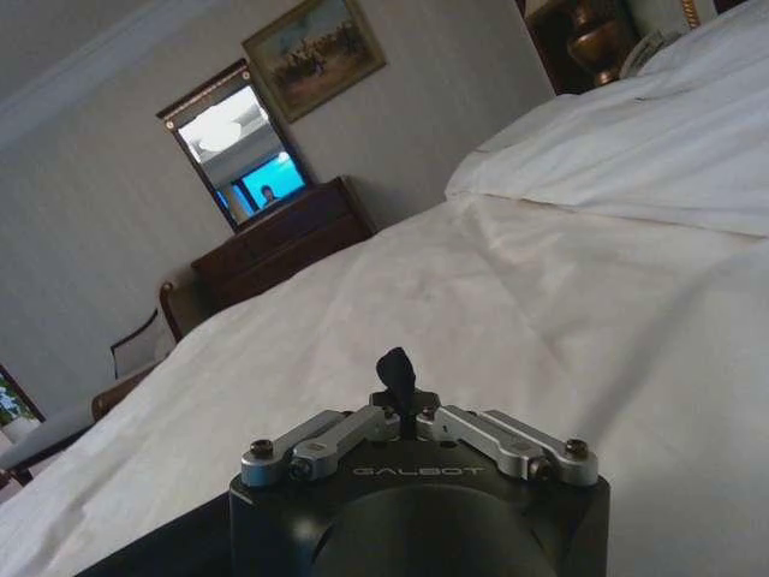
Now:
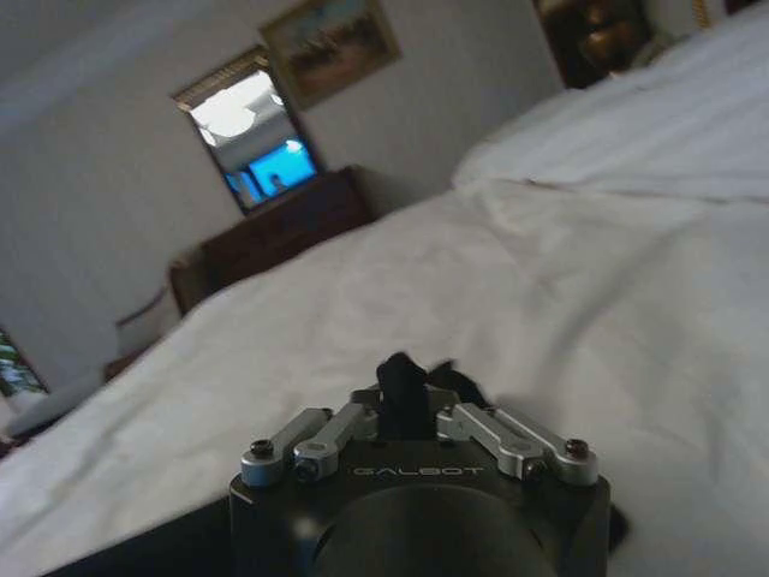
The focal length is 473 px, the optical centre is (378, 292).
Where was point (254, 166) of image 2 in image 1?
[244, 179]
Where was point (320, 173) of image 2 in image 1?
[310, 185]
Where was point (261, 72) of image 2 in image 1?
[247, 86]
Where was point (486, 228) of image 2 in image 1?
[481, 254]
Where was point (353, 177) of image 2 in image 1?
[344, 187]
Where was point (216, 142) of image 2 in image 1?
[205, 157]
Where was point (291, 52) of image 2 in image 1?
[275, 65]
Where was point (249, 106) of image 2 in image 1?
[237, 119]
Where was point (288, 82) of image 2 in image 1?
[274, 95]
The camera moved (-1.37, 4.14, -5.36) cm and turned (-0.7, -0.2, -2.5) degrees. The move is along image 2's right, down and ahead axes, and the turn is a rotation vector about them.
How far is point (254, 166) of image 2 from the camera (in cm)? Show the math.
Same point in image 1: (244, 179)
Lens distortion: small
Corrected for the turn = (244, 179) rotated by (0.7, 0.2, 2.5) degrees = (251, 167)
Shift in x = 251 − 254 = -3 px, too small to triangulate
Depth by eye ≈ 348.7 cm
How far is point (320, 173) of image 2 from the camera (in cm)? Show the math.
Same point in image 1: (310, 185)
Lens distortion: small
Corrected for the turn = (310, 185) rotated by (0.7, 0.2, 2.5) degrees = (316, 176)
Shift in x = 316 − 320 = -4 px, too small to triangulate
Depth by eye ≈ 348.9 cm
